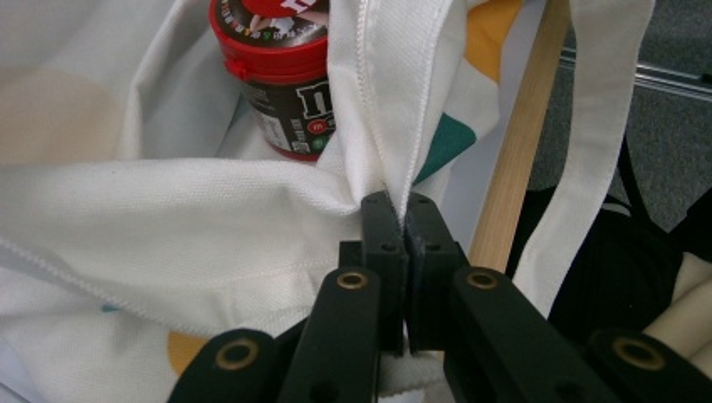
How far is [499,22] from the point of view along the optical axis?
229 millimetres

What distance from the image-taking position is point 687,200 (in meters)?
0.839

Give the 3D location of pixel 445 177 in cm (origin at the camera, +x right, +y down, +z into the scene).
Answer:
(4.7, -1.3, 19.0)

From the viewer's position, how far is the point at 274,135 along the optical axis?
181 millimetres

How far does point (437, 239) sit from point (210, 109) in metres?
0.160

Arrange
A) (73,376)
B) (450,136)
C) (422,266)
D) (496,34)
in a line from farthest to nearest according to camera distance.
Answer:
(496,34) > (450,136) > (73,376) > (422,266)

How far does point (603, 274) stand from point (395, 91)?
24.5 centimetres

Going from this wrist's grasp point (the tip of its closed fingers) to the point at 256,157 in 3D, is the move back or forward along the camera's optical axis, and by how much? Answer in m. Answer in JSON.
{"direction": "forward", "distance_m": 0.088}

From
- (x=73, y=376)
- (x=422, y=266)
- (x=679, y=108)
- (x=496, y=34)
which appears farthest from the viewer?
(x=679, y=108)

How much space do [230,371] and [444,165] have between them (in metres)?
0.159

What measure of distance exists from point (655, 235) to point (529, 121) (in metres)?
0.181

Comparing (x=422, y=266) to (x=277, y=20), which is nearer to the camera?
(x=422, y=266)

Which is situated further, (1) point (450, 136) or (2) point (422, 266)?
(1) point (450, 136)

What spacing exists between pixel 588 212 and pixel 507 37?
0.423ft

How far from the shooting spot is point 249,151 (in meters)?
0.203

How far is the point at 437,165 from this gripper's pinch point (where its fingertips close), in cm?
8.4

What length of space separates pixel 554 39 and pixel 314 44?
178 millimetres

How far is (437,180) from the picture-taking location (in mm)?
188

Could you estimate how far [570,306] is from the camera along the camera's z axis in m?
0.250

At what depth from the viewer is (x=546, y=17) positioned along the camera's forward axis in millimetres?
238

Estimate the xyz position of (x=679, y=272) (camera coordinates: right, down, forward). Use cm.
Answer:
(22.1, 4.9, 24.8)

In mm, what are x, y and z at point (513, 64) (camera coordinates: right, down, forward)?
(96, -84, 222)

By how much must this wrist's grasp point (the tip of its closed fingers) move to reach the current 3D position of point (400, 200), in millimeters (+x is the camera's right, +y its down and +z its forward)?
(2, -8, -18)

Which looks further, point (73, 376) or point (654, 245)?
point (654, 245)

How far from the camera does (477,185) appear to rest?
0.615ft

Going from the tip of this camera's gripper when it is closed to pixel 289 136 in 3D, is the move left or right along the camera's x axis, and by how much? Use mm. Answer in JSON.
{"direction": "left", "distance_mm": 42}

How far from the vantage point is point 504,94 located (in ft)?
0.699
